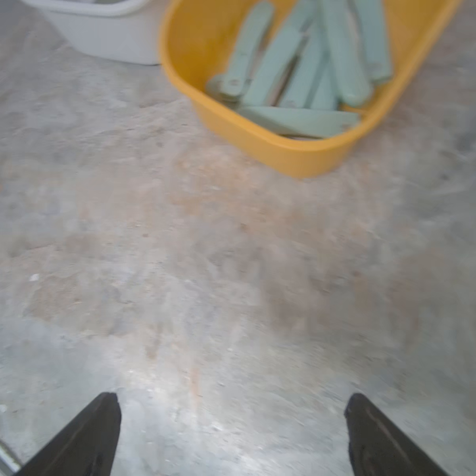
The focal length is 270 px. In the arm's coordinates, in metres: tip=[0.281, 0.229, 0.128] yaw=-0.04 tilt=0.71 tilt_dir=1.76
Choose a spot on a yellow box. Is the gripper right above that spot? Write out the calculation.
Yellow box: pixel (202, 23)
Where the gripper would land: (260, 357)
Offset right in the image ~ -0.039 m
Offset up in the image ~ 0.246 m
Image right, in the arm's axes = (cos(yaw), sin(yaw)) = (cos(-0.04), sin(-0.04)) = (0.999, -0.040)
Image up, in the arm's axes = (-sin(yaw), cos(yaw)) = (0.040, 0.999)
Move = offset right * image right + offset up * image up = -0.039 * (0.999, -0.040) + 0.246 * (0.040, 0.999) = (-0.029, 0.247) m
Goal = tip + move = (0.281, 0.229) + (-0.029, 0.247) = (0.252, 0.476) m
Distance to move = sqrt((-0.029)**2 + 0.247**2) = 0.249 m
Lined up (within 0.02 m)? 0.249 >= 0.02, so no
